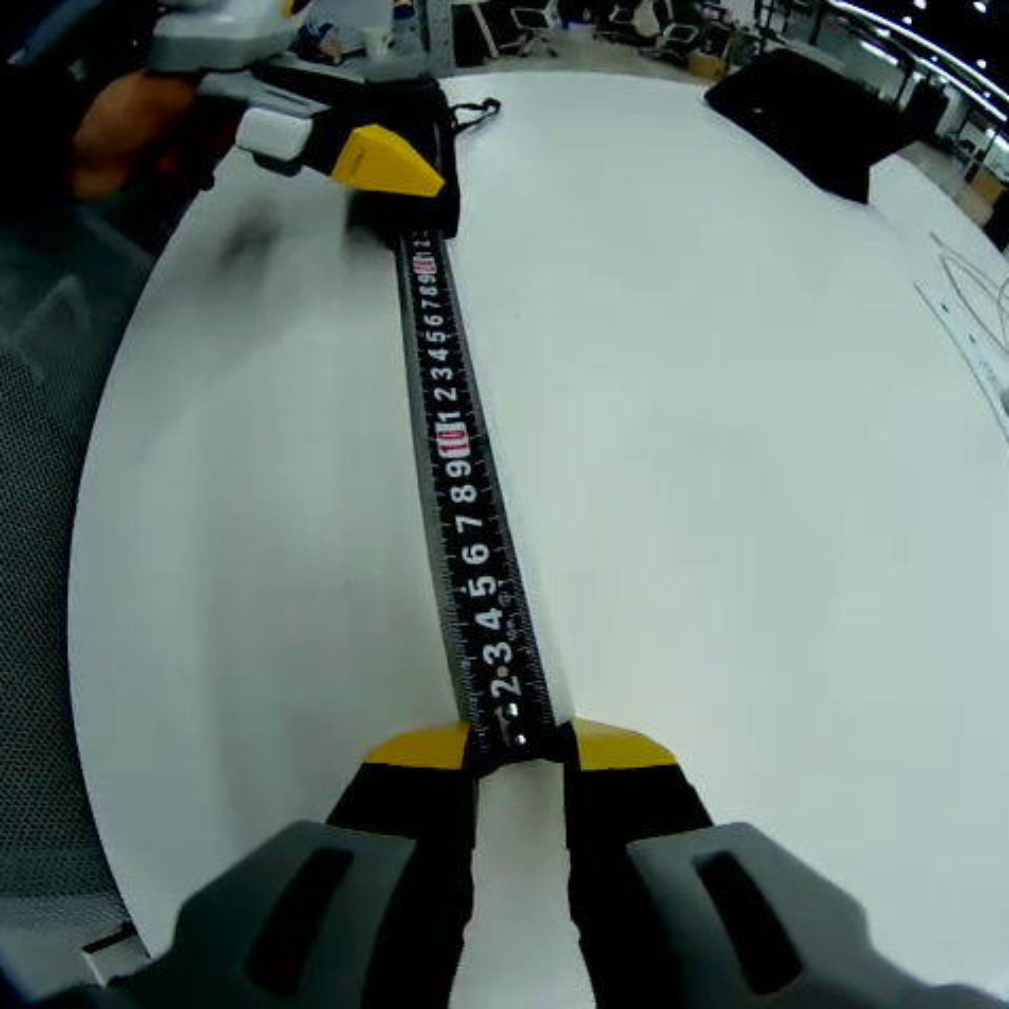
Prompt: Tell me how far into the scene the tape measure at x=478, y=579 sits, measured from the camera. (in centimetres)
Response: 13

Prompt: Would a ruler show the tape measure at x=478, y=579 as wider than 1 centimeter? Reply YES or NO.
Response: YES

